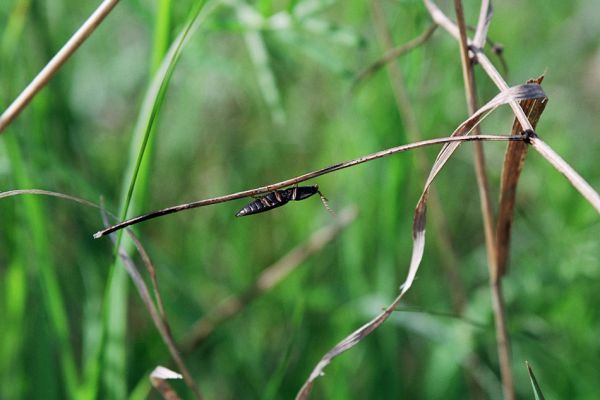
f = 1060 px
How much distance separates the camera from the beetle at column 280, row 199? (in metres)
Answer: Roughly 0.168 m
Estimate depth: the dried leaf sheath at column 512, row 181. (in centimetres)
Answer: Roughly 19.0 cm
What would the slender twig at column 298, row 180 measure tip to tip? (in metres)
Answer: Roughly 0.067 m
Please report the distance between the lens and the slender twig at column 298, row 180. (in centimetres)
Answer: Roughly 16.4 cm
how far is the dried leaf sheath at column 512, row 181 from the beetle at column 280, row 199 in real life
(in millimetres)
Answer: Roughly 47 mm
